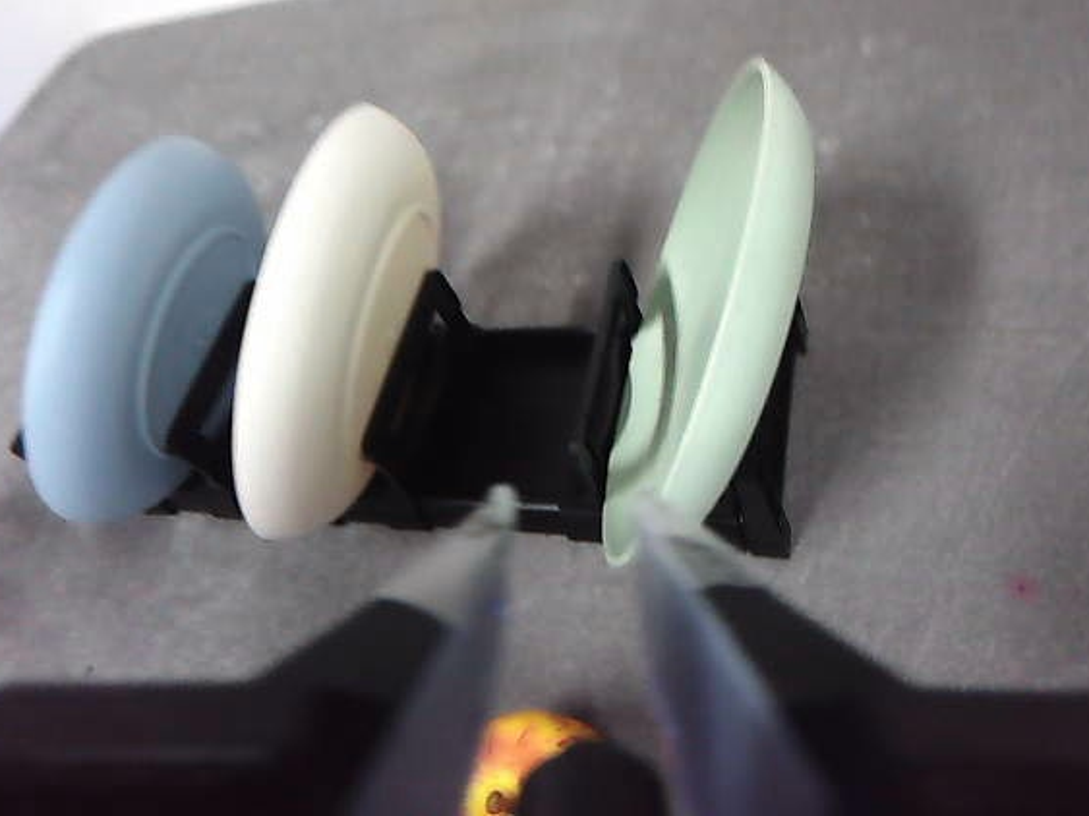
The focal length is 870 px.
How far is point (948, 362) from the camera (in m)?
0.401
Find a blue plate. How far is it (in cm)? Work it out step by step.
Pixel: (163, 246)
Edge pixels: (70, 519), (197, 142)
Apparent size = √((197 - 70)² + (519 - 142)²) = 398 px
Real size ≈ 18.7 cm
Distance = focal length × real size / apparent size = 870 × 18.7 / 398 = 40.9 cm
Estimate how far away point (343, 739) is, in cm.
6.2
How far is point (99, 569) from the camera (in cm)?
51.1
